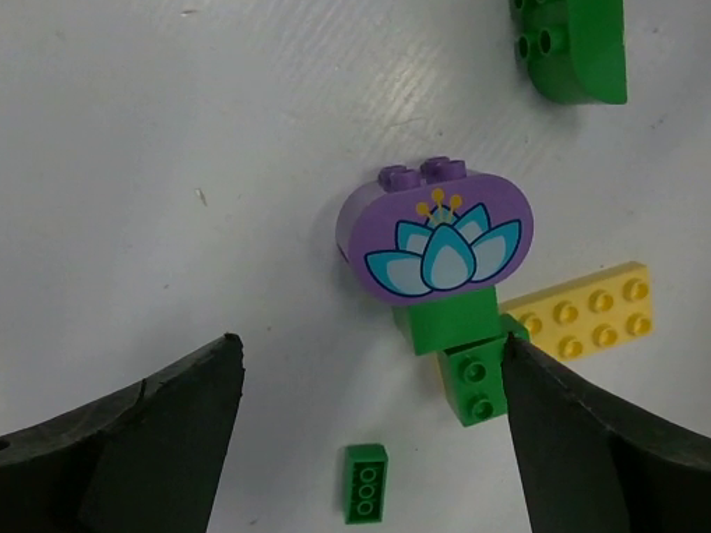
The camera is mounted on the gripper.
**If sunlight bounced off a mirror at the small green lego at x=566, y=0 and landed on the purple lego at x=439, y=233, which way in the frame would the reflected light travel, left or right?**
left

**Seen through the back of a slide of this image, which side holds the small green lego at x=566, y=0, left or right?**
left

